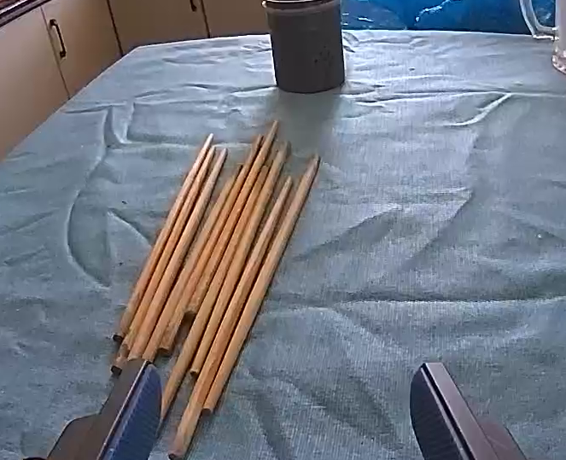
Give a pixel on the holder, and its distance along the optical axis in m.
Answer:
(304, 37), 0.492 m

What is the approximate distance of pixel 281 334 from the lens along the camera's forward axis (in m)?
0.28

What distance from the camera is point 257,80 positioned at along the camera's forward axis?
57.5cm

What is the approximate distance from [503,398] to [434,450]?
15.2 cm

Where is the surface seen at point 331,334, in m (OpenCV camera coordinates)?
(0.026, 0.055, 0.273)

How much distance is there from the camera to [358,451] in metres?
0.21

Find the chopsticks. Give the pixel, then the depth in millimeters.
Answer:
(221, 259), 330 millimeters

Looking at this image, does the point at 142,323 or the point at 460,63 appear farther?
the point at 460,63

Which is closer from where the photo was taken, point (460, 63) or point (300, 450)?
point (300, 450)

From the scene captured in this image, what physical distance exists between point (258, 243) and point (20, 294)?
168 millimetres

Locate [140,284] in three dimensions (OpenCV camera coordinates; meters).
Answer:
(-0.088, 0.034, 0.315)

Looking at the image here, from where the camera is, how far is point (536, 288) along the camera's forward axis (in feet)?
0.91

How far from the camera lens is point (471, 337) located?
256mm

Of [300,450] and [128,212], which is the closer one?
[300,450]

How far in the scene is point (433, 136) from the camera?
1.412 ft

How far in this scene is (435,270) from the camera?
302mm

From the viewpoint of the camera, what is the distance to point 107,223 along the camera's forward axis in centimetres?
38.0

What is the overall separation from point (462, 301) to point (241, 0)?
153.6 cm

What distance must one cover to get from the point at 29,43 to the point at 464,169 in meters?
1.34
